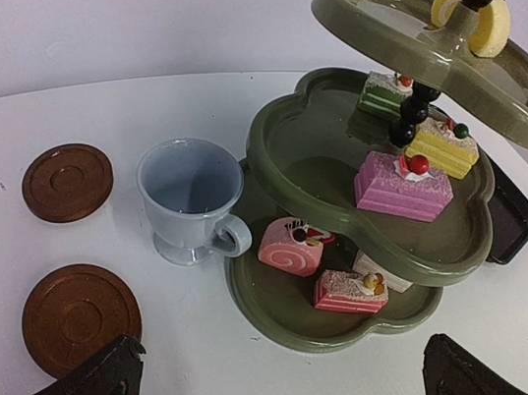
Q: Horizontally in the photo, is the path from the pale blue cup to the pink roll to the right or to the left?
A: right
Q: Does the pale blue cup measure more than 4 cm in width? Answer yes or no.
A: yes
